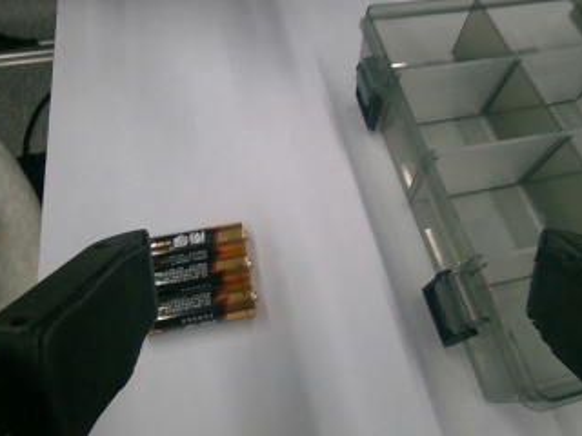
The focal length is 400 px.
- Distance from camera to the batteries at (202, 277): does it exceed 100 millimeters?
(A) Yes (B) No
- A
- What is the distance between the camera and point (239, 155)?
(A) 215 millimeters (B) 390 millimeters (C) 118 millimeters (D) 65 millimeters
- A
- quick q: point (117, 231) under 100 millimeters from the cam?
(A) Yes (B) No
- B
